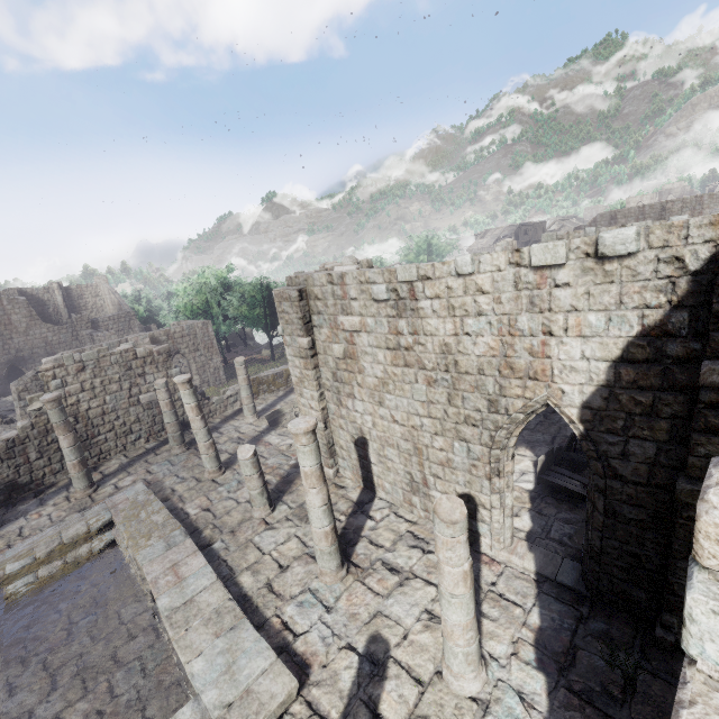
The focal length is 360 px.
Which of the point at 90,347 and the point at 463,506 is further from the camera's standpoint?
the point at 90,347

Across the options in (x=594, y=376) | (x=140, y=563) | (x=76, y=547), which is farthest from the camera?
(x=76, y=547)

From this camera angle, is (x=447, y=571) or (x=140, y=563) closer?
(x=447, y=571)

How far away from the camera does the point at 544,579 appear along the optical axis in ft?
25.2

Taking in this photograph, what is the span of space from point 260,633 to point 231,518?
414 cm

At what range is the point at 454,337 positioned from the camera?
25.4 ft

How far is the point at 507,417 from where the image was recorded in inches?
290

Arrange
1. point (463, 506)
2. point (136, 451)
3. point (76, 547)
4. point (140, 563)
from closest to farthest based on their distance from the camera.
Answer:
point (463, 506)
point (140, 563)
point (76, 547)
point (136, 451)

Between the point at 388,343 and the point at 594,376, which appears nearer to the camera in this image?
the point at 594,376

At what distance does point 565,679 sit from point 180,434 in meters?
15.0

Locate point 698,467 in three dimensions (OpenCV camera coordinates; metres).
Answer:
(4.78, 1.53, 5.08)

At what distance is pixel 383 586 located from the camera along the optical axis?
808 cm

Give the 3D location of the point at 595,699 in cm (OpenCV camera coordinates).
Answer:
(368, 528, 559)

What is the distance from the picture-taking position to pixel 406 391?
914 cm

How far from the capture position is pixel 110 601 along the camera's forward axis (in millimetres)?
8969

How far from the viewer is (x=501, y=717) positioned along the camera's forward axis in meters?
5.54

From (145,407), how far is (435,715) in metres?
16.5

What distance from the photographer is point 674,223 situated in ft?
15.9

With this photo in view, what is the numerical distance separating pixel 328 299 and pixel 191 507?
26.9 feet

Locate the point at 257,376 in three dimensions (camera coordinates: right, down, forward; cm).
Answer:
(-597, 102, 2111)

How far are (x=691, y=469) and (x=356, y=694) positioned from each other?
6.39 m

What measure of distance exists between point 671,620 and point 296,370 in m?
10.1

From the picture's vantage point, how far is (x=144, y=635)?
7977mm
